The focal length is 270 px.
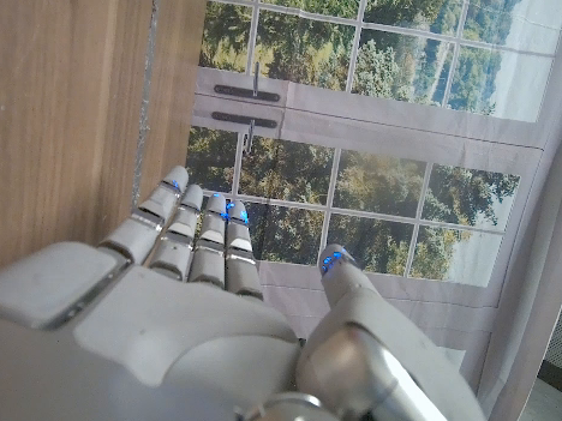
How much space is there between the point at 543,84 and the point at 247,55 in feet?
1.942

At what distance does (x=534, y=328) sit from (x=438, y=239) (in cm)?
28.6

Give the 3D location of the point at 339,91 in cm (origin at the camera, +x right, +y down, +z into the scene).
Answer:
(10.8, -21.3, 55.1)

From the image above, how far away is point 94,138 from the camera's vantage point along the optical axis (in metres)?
0.166

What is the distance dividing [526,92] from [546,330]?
1.561ft

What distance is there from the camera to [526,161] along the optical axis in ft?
2.086

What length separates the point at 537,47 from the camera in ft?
1.990

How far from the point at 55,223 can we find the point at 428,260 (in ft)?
2.202

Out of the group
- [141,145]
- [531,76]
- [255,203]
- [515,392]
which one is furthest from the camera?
[515,392]

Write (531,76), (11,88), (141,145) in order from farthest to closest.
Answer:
(531,76) → (141,145) → (11,88)

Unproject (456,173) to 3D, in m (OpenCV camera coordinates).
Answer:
(0.360, -0.070, 0.616)

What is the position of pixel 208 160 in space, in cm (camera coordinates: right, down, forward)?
(-14.5, -9.1, 51.5)

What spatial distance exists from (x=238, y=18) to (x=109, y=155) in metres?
0.428

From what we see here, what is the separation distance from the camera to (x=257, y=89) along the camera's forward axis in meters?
0.520

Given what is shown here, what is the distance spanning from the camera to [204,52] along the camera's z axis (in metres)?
0.496

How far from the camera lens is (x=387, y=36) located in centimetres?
55.6

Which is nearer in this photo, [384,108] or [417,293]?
[384,108]

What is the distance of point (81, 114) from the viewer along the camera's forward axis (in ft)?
0.485

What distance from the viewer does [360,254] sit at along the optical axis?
0.600m

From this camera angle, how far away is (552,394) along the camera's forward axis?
3.772 ft

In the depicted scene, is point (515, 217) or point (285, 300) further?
point (515, 217)

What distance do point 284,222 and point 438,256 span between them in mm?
352

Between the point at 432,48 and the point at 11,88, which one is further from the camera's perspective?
the point at 432,48
